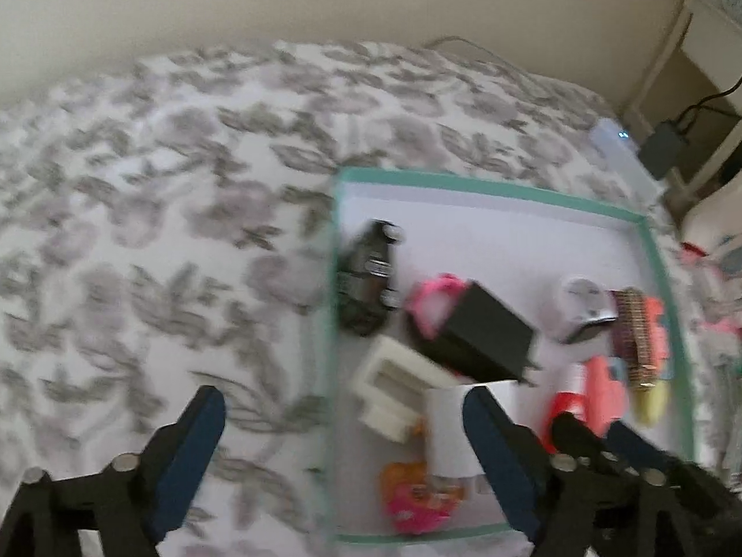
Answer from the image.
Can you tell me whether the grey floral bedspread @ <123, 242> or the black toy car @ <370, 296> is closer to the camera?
The black toy car.
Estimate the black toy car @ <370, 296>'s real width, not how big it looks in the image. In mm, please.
Approx. 32 mm.
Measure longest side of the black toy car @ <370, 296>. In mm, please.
Approx. 68 mm.
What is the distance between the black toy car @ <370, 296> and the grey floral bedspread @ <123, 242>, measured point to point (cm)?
Approx. 20.5 cm.
